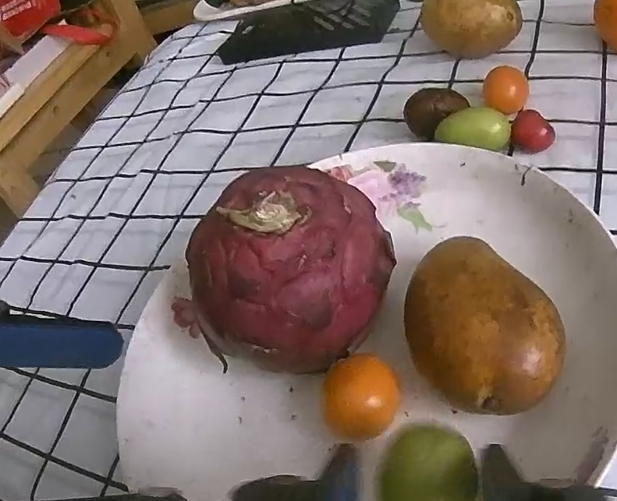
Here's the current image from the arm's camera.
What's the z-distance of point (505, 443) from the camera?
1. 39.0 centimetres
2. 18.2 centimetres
2

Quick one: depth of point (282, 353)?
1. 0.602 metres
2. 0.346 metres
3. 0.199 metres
3

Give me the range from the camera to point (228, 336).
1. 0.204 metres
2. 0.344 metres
1

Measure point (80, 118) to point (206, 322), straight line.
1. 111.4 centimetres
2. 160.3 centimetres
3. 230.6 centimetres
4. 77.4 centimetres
4

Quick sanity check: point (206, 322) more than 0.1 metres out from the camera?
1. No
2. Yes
2

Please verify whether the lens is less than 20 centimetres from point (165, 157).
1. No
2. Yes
1

